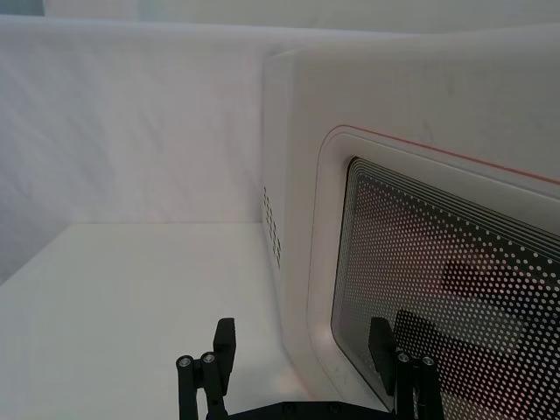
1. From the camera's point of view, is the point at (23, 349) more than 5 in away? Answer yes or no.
Yes
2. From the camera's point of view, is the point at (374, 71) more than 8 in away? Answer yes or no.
No
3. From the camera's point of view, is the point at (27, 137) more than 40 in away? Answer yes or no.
No
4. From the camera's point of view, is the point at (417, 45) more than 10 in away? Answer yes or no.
No
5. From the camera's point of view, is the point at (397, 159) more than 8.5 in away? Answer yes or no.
No
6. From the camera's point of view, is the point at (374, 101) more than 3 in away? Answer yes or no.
Yes
